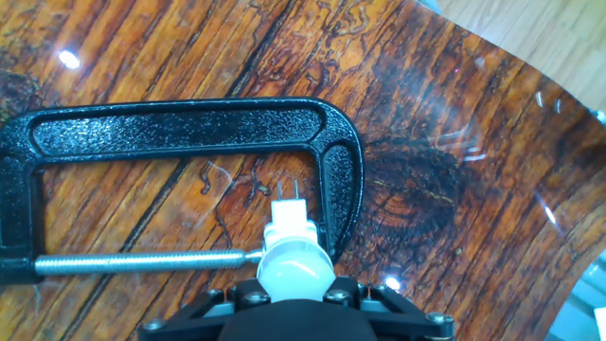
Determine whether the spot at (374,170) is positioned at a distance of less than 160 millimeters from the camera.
no

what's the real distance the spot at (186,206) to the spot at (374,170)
Roughly 161 millimeters.

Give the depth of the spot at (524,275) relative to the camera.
About 374 millimeters from the camera.

